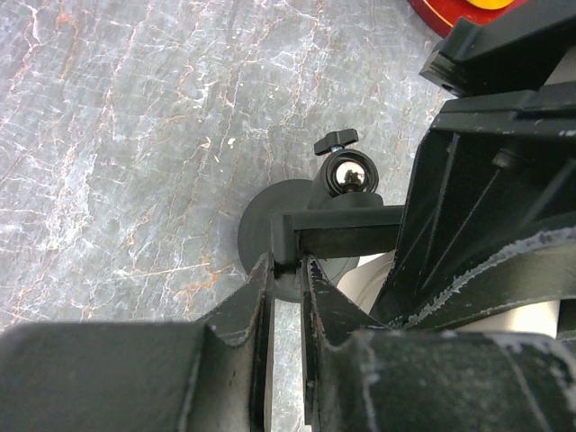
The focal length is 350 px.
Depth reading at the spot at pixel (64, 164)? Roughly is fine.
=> 13 inches
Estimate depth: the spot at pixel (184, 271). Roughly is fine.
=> 13 inches
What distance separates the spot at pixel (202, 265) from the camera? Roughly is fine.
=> 13 inches
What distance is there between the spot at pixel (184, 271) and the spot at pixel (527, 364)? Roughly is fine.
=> 13 inches
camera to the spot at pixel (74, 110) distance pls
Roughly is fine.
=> 13 inches
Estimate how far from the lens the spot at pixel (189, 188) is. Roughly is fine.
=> 13 inches
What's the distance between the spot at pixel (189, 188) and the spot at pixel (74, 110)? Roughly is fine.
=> 5 inches
